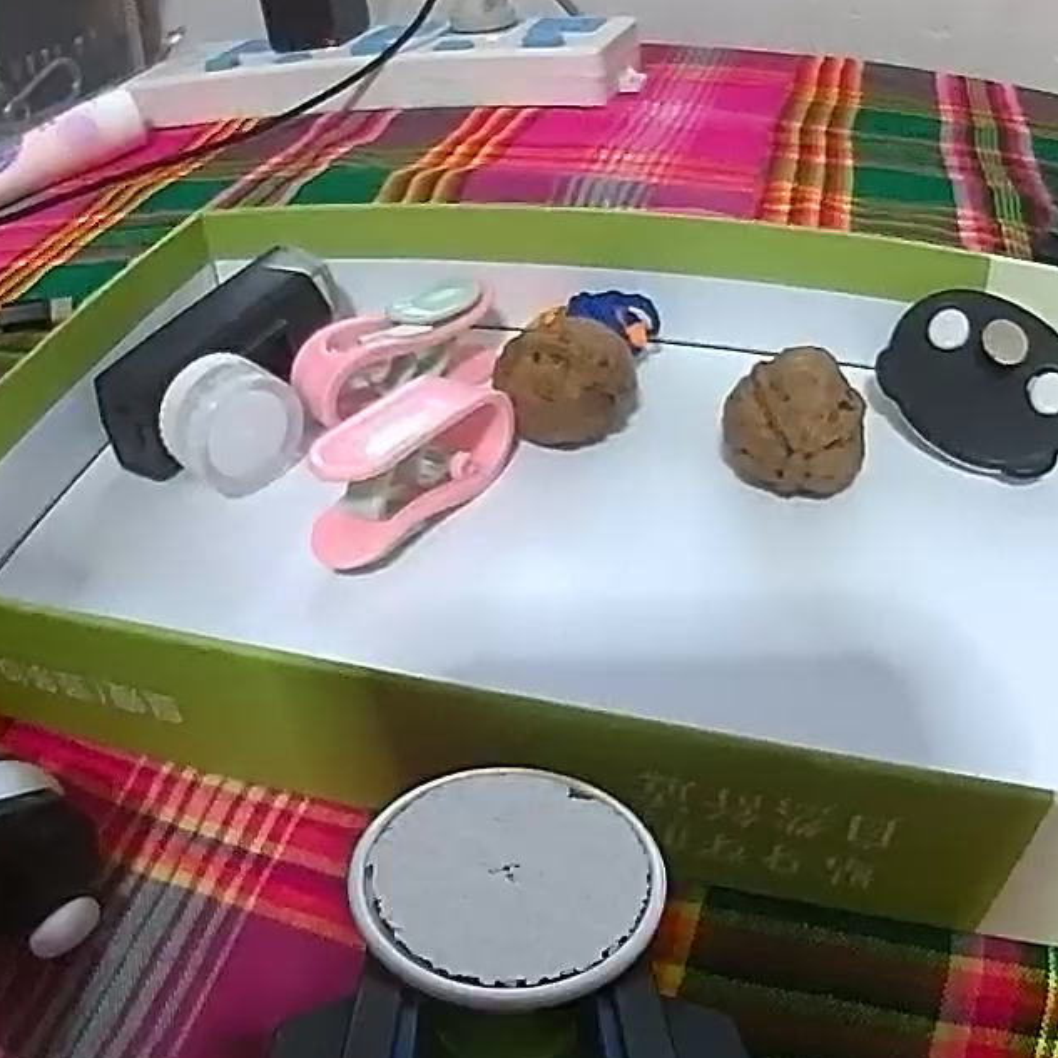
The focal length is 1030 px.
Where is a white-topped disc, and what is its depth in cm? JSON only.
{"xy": [505, 874], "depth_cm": 10.7}
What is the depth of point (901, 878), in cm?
12.5
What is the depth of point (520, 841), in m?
0.111
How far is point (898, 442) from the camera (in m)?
0.205
